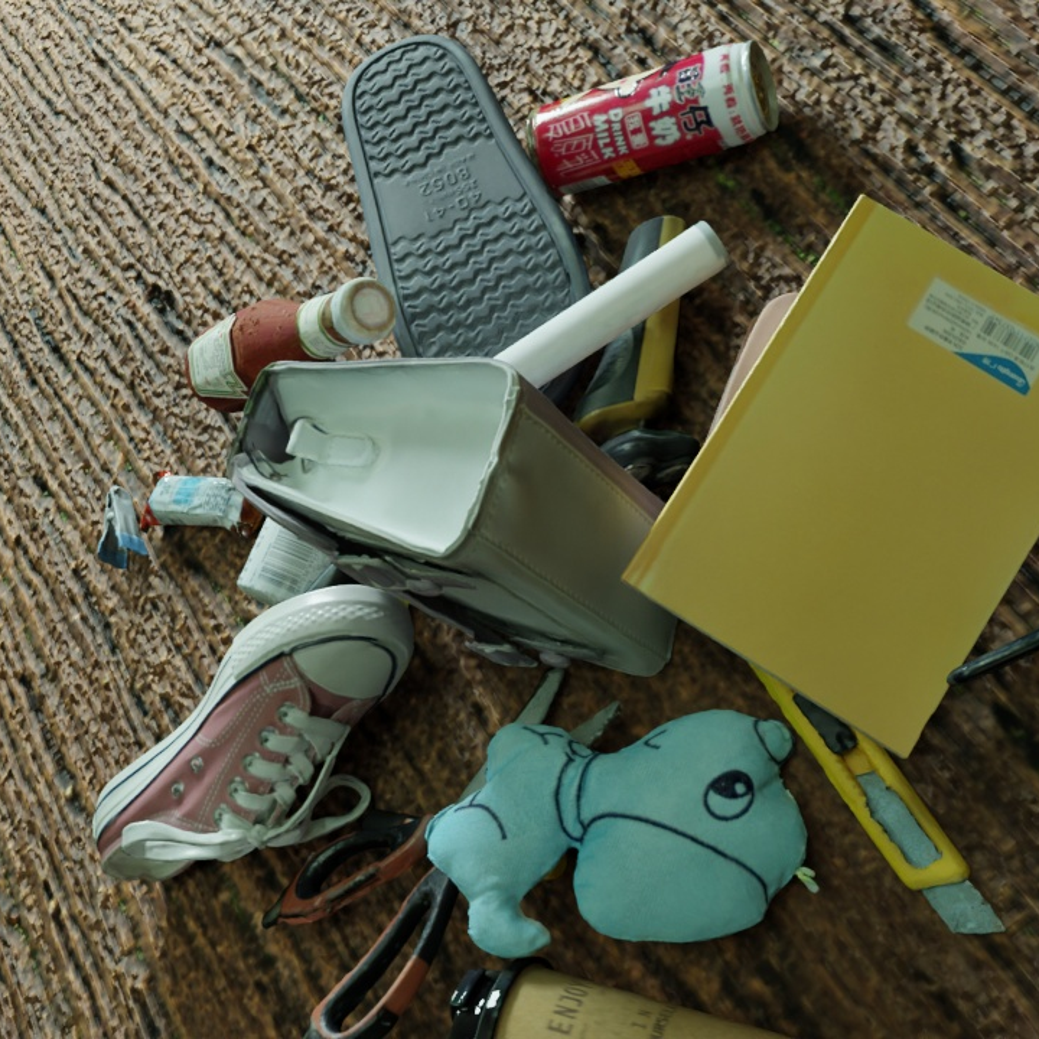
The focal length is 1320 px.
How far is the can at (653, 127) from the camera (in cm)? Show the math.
Opposite edges: (532, 156), (772, 75)
Actual size across the view ≈ 14.2 cm
Apparent size = sqrt((772 - 532)^2 + (156 - 75)^2) = 253 px
Depth = focal length * actual size / apparent size = 1320 * 14.2 / 253 = 74.1 cm
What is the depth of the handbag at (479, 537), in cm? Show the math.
Opposite edges: (255, 381), (676, 631)
Actual size across the view ≈ 22.8 cm
Apparent size = sqrt((676 - 255)^2 + (631 - 381)^2) = 490 px
Depth = focal length * actual size / apparent size = 1320 * 22.8 / 490 = 61.4 cm
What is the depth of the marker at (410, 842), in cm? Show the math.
Opposite edges: (364, 842), (571, 864)
Actual size across the view ≈ 10.5 cm
Apparent size = sqrt((571 - 364)^2 + (864 - 842)^2) = 208 px
Depth = focal length * actual size / apparent size = 1320 * 10.5 / 208 = 66.6 cm
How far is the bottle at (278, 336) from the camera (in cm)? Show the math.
Opposite edges: (191, 388), (388, 289)
Actual size across the view ≈ 12.9 cm
Apparent size = sqrt((388 - 191)^2 + (388 - 289)^2) = 220 px
Depth = focal length * actual size / apparent size = 1320 * 12.9 / 220 = 77.4 cm
